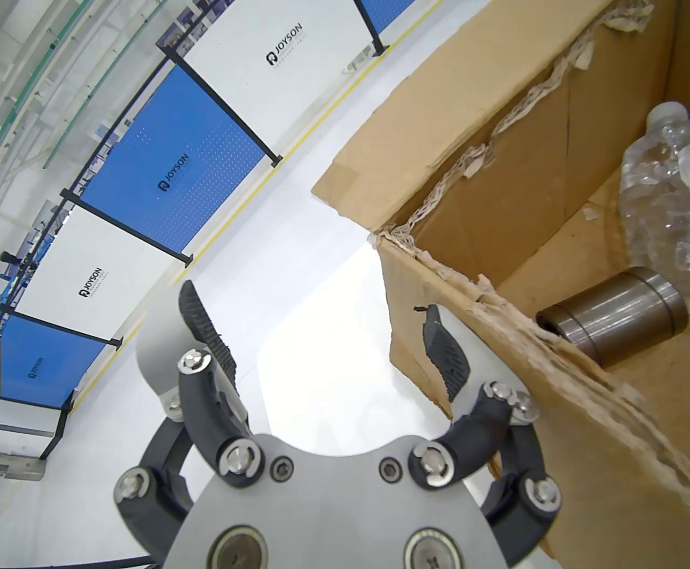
between the surface at column 316, row 259 and the surface at column 214, row 198 which is further from camera
The surface at column 214, row 198.
Check which of the surface at column 101, row 109 and the surface at column 345, row 21 is farther from the camera.
The surface at column 101, row 109.
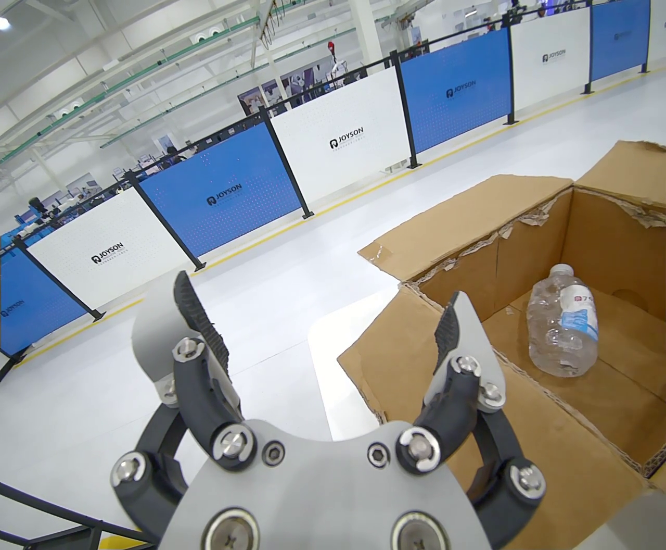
Check which of the surface at column 267, row 241 and the surface at column 202, row 105 is farther from the camera.
The surface at column 202, row 105.
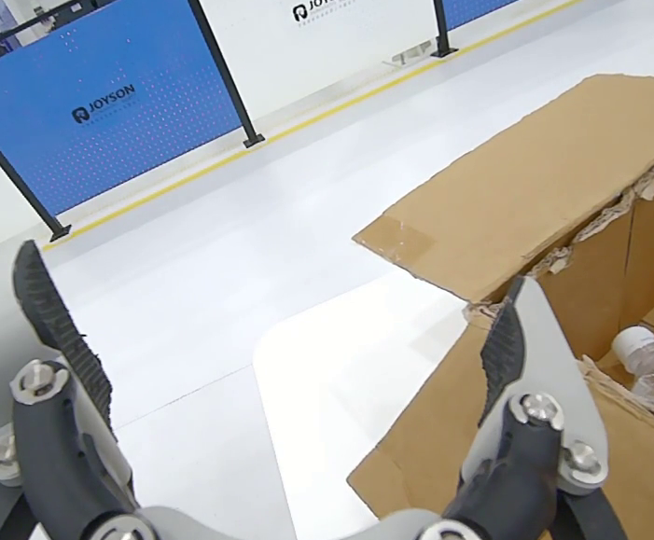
Check which of the surface at column 135, row 235 and the surface at column 648, row 102 is farther from the camera.
The surface at column 135, row 235.
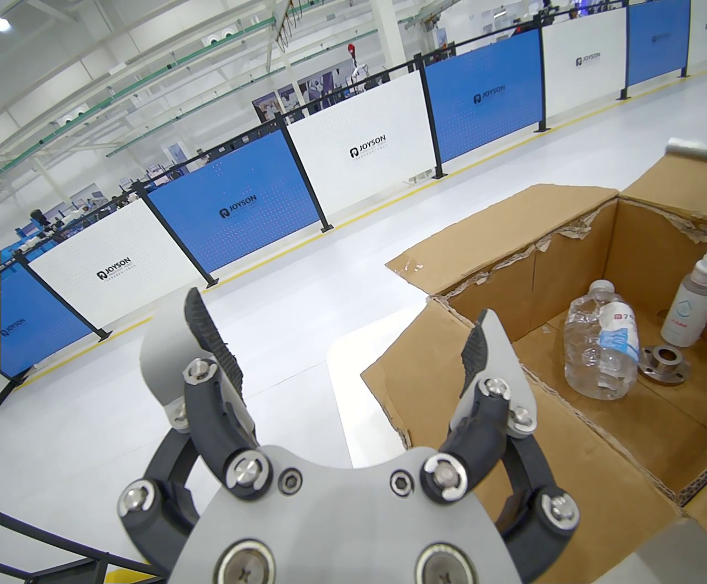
Check which of the surface at column 124, row 464 and the surface at column 349, row 189 is farther from the camera.
The surface at column 349, row 189.
